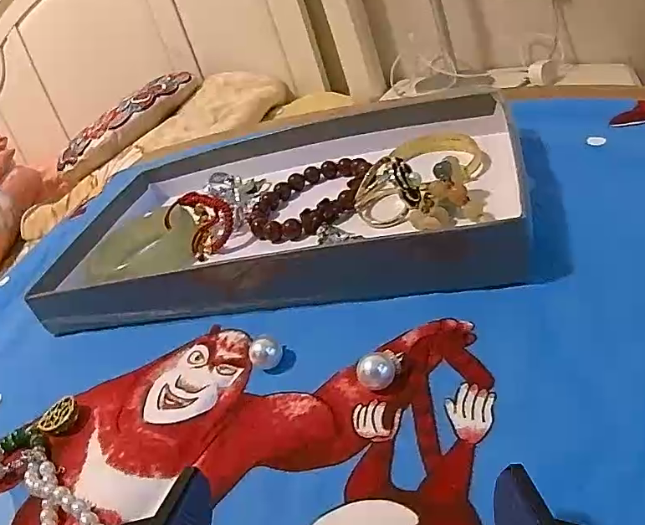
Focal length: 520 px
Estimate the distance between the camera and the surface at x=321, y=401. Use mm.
187 millimetres

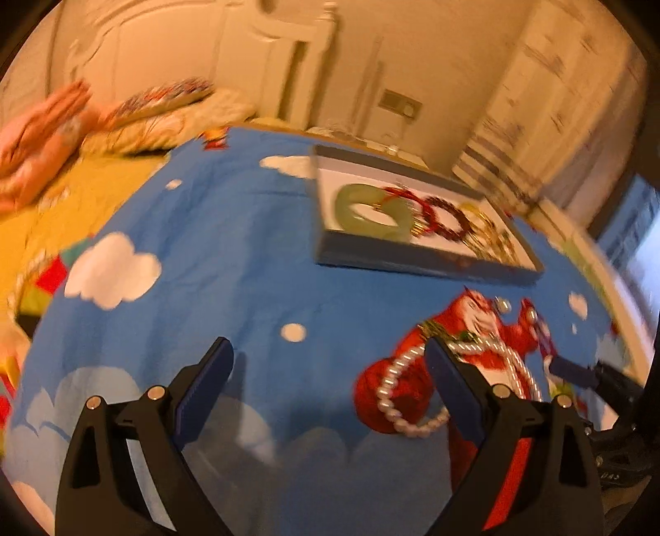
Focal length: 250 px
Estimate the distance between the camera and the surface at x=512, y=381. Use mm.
149 millimetres

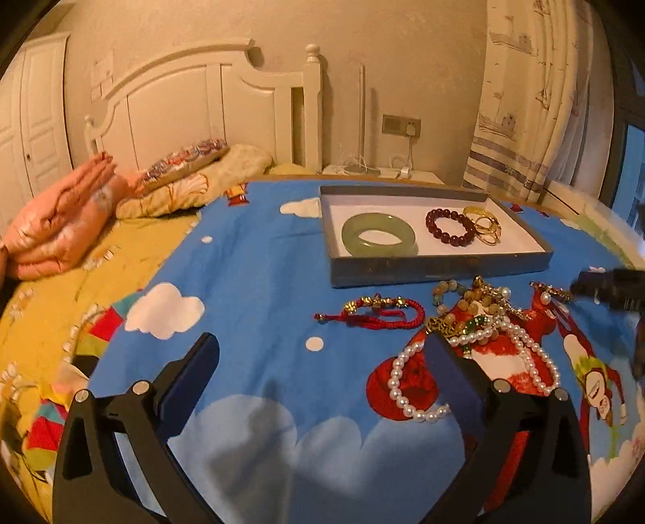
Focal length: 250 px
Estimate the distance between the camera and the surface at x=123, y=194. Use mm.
780 millimetres

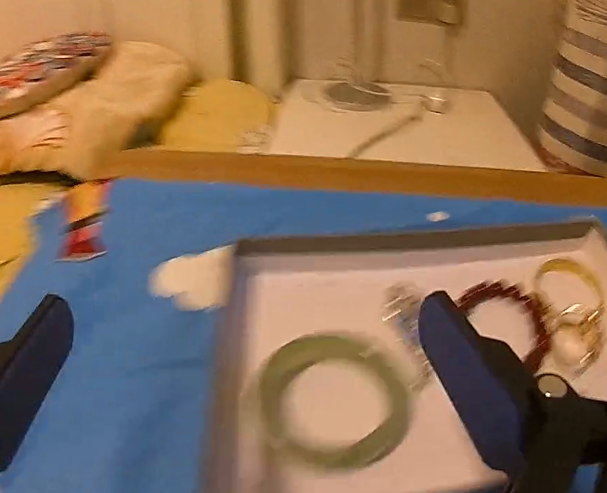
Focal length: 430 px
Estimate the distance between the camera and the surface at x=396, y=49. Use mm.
932 millimetres

